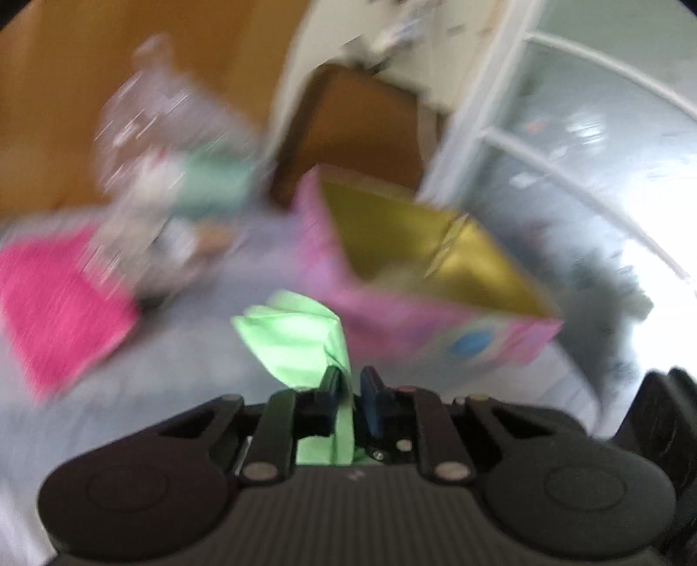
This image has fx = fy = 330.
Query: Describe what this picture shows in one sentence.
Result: A black gripper holds a light green piece of thin material above a pale-covered surface, with a bright pink cloth, some clear plastic and an open pink box blurred behind it.
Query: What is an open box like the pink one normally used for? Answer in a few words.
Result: Holding or storing things
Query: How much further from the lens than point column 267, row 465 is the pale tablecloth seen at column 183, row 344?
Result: 15.9 cm.
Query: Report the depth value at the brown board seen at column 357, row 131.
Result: 50.5 cm.
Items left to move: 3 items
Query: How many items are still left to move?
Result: There are 3 items left to move.
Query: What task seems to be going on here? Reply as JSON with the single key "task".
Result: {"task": "picking up and moving a light green piece of thin material with a gripper"}
